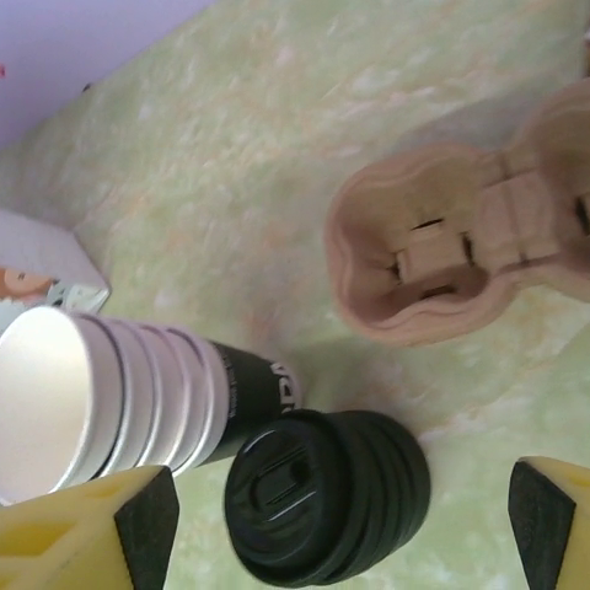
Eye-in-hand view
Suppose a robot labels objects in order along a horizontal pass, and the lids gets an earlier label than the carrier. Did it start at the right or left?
left
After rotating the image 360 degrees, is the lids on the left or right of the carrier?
left
